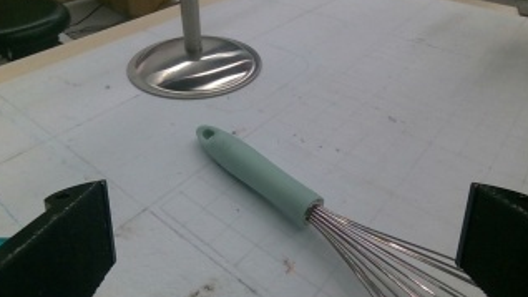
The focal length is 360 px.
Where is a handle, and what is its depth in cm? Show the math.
Pixel: (248, 165)
Edge pixels: (246, 183), (265, 157)
Size in the image = √((265 − 246)² + (183 − 157)²) = 32 px
Physical size ≈ 2.3 cm
Depth = focal length × physical size ÷ size in the image = 360 × 2.3 ÷ 32 = 25.9 cm
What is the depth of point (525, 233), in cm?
7.4
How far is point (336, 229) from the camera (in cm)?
22.9
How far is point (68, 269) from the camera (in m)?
0.073
